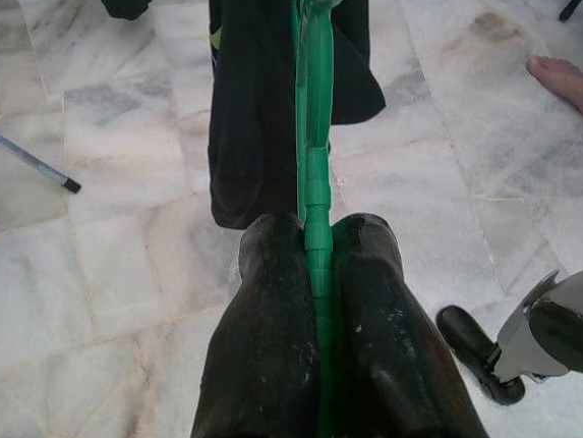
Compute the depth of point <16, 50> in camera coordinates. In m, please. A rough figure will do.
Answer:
0.99 meters
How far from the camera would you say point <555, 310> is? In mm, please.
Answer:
403 millimeters
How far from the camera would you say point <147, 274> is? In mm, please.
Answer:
811 millimeters
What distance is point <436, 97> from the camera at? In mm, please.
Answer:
945 millimeters
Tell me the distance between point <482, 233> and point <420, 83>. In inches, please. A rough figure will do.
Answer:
15 inches
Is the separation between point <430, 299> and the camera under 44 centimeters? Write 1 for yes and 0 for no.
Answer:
0
